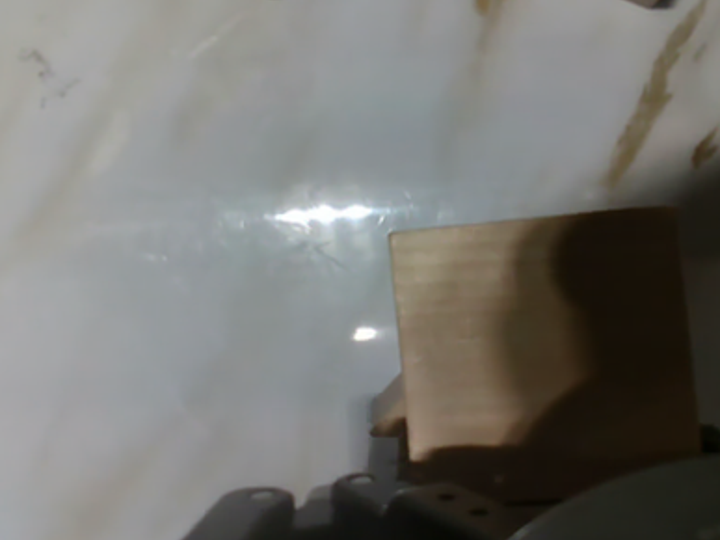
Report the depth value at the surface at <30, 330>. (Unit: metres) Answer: It's about 0.304 metres away.
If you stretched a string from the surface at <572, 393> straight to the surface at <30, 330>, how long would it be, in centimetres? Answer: I'd say 20.6 centimetres.
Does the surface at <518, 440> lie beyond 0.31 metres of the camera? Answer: No
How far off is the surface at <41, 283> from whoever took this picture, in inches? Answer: 11.9 inches, roughly.
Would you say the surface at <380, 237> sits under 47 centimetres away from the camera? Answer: Yes
